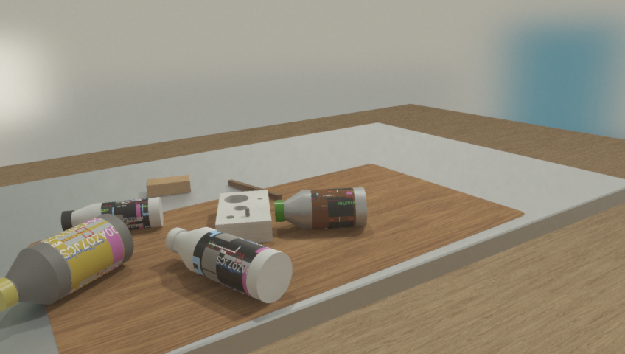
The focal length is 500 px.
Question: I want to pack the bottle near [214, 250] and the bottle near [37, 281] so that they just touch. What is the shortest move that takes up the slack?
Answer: 1.4 inches

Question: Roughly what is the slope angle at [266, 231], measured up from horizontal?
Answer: 90°

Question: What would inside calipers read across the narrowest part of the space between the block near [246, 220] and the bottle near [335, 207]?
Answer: 0.2 inches

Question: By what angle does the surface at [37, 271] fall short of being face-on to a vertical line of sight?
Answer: 58°

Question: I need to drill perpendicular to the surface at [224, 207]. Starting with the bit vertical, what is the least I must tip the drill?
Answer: 0°

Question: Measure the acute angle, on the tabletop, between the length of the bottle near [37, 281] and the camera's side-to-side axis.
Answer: 64°

